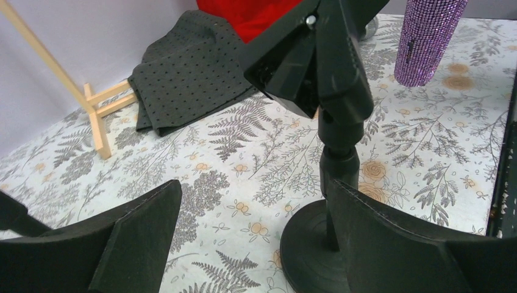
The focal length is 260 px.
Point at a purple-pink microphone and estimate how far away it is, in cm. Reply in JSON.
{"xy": [431, 16], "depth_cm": 18.9}
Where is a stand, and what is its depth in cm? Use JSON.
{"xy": [88, 99], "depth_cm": 48.5}
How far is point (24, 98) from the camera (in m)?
0.51
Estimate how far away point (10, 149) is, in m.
0.51
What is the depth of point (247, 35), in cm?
56.1
